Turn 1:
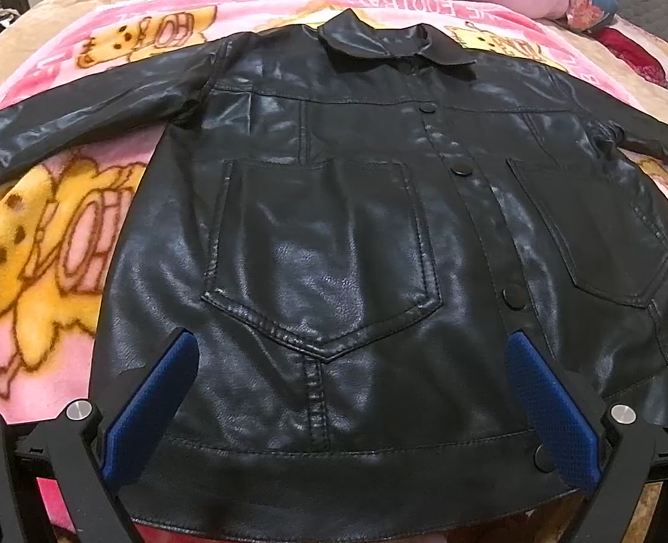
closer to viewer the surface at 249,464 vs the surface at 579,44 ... the surface at 249,464
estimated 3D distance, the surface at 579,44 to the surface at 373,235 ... 102.1 cm
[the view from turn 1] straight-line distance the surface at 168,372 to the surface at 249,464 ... 7.3 cm
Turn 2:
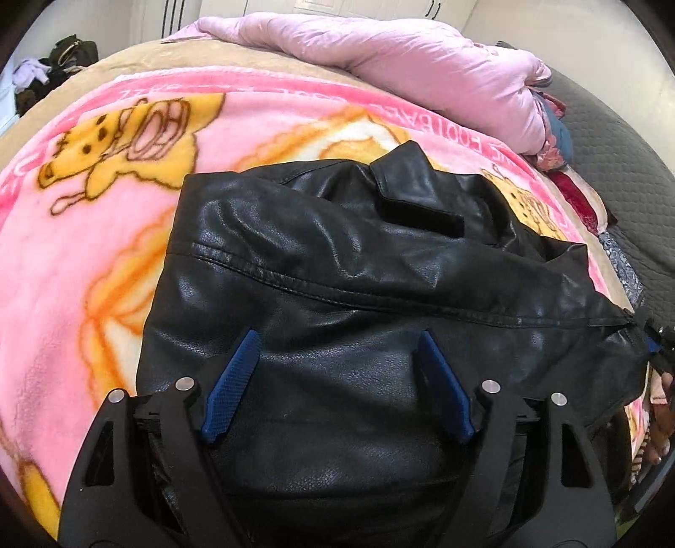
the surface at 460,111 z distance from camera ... 54.4 cm
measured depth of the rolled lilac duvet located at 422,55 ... 45.2 cm
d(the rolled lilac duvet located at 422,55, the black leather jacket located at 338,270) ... 65.7 cm
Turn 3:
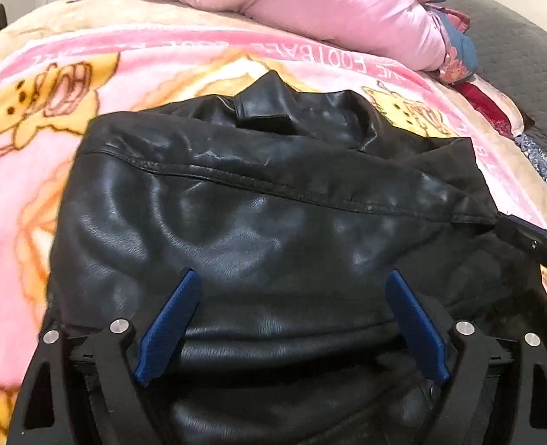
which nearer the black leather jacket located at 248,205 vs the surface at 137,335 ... the surface at 137,335
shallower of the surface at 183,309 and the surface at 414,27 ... the surface at 183,309
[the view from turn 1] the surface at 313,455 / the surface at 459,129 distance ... 30.3 cm
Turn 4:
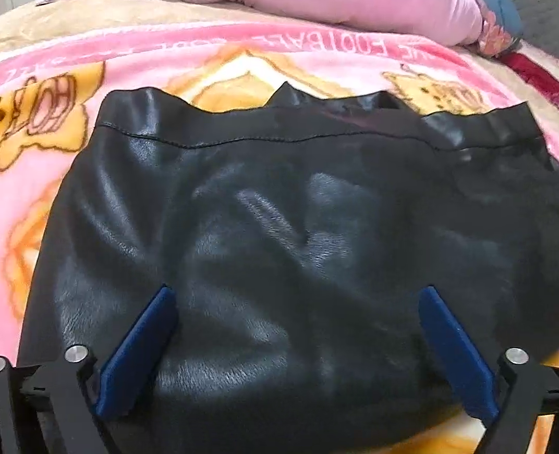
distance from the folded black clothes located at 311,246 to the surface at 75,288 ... 10.8 cm
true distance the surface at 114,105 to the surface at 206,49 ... 26.2 cm
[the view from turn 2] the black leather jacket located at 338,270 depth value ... 12.0 cm
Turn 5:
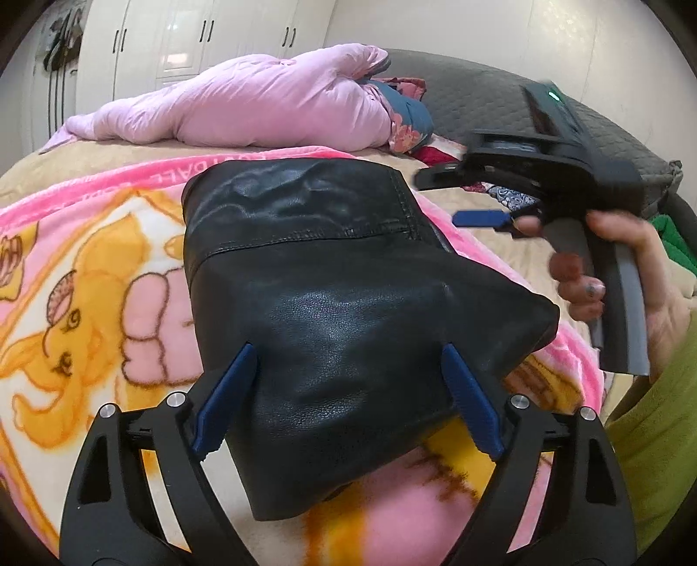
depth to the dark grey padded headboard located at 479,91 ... 95.0 cm
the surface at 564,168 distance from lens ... 10.7 cm
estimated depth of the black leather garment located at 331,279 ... 14.9 cm
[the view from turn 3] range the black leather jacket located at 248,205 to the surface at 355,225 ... 7.2 cm
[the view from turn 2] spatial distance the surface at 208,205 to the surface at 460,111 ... 69.7 cm
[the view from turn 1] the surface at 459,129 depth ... 32.2 cm
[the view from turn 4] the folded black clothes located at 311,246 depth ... 15.0 cm
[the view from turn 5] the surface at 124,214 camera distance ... 28.8 cm
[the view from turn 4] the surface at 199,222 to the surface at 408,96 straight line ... 37.1 cm
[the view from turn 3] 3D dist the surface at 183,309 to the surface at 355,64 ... 54.3 cm
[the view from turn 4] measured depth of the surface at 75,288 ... 11.3 cm
